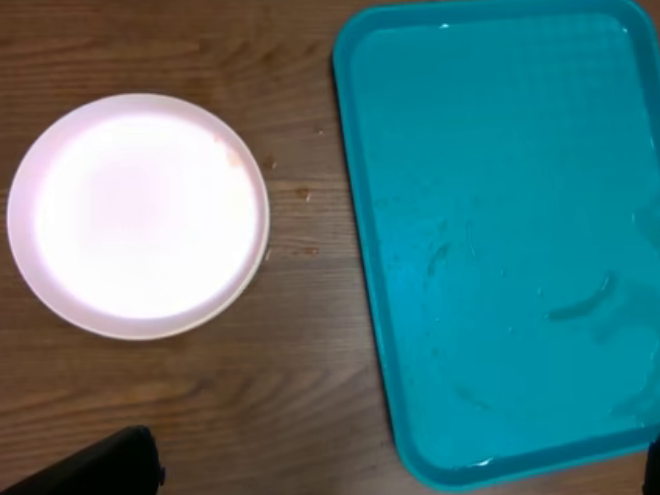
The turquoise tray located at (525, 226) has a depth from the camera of 45 cm.
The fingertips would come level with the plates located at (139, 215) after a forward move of 30 cm.
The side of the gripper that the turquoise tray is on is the right.
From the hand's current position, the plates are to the left.
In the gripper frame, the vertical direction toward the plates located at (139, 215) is down.
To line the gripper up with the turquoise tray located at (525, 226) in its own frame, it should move 11 cm to the right and 9 cm down.
